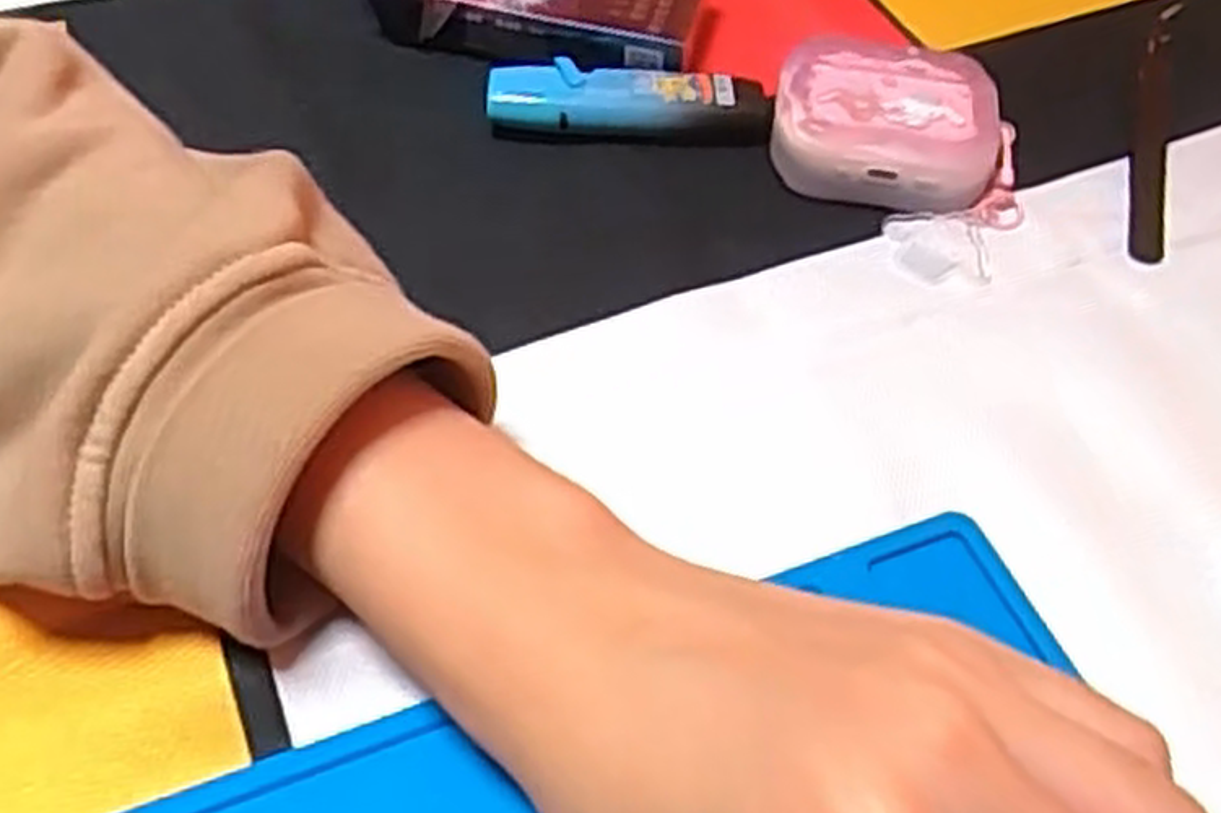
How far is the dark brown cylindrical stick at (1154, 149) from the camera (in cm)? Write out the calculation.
Opposite edges: (1160, 9), (1142, 264)
True size ≈ 8.2 cm
Size in pixels = √((1160 - 1142)² + (264 - 9)²) = 256 px
Focal length ≈ 1220 px
Distance = focal length × true size / size in pixels = 1220 × 8.2 / 256 = 39.1 cm
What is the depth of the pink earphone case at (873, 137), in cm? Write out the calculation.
Opposite edges: (771, 125), (1003, 125)
True size ≈ 6.9 cm
Size in pixels = 1003 - 771 = 232 px
Distance = focal length × true size / size in pixels = 1220 × 6.9 / 232 = 36.3 cm
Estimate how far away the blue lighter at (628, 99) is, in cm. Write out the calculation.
Opposite edges: (485, 92), (772, 110)
True size ≈ 8.8 cm
Size in pixels = √((772 - 485)² + (110 - 92)²) = 288 px
Distance = focal length × true size / size in pixels = 1220 × 8.8 / 288 = 37.3 cm
